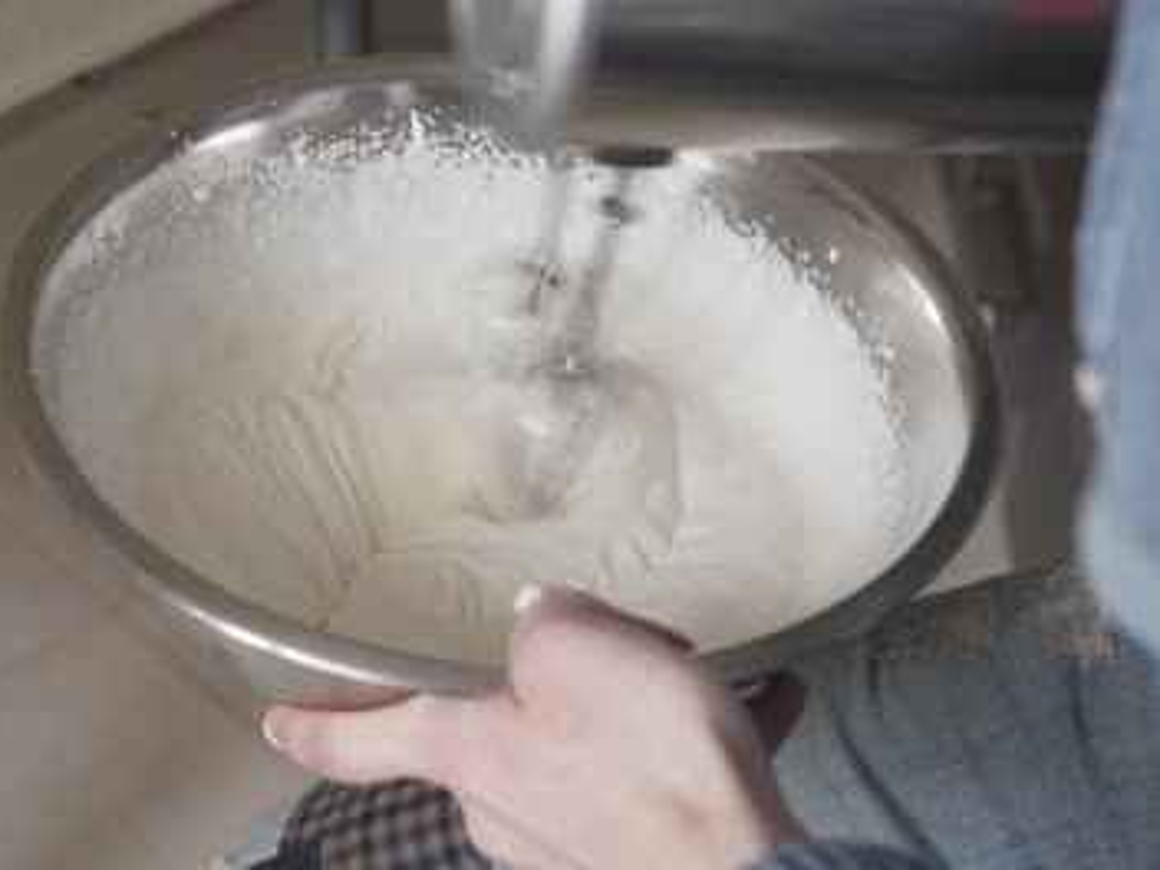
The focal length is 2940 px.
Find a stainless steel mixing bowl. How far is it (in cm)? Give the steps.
Position in the image: (733, 182)
Endpoints: (1, 350), (990, 390)
Size in pixels = √((990 - 1)² + (390 - 350)²) = 990 px
Physical size ≈ 27.5 cm
Depth = focal length · physical size / size in pixels = 2940 · 27.5 / 990 = 81.7 cm
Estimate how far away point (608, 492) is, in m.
0.841
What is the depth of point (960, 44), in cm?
64.7
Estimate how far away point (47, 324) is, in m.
0.801
